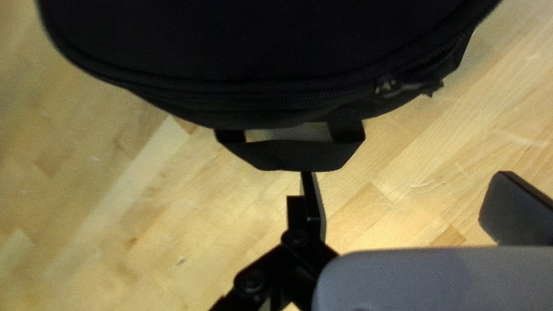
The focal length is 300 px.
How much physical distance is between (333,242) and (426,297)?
7.86 inches

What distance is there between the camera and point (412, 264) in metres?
0.074

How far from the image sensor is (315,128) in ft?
0.822

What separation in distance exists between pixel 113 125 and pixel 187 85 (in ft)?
0.579

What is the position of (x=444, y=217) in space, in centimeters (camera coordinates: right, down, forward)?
(13.7, 4.5, 23.8)

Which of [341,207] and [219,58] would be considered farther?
[341,207]

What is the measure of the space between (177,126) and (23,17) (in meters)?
0.205

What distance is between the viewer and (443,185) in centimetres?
23.5

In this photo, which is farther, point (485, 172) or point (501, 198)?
point (485, 172)

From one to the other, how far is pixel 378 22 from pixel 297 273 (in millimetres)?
125

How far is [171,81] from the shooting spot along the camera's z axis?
16.0 cm

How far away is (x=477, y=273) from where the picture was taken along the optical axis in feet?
0.231

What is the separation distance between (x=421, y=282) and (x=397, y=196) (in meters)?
0.187

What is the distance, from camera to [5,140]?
12.95 inches

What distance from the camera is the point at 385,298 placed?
6.6 centimetres

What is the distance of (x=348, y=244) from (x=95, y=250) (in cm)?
26.3

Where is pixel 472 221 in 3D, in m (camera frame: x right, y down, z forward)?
(0.156, 0.047, 0.234)

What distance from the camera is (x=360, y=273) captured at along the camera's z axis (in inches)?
2.83

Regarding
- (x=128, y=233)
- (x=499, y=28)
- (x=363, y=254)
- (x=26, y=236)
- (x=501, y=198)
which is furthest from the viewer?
(x=26, y=236)

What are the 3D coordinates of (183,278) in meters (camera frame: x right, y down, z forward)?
(-0.090, 0.117, 0.298)

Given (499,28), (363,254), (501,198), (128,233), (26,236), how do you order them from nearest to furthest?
(363,254) → (501,198) → (499,28) → (128,233) → (26,236)

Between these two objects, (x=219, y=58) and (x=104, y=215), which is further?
(x=104, y=215)

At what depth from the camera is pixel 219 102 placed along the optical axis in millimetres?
164
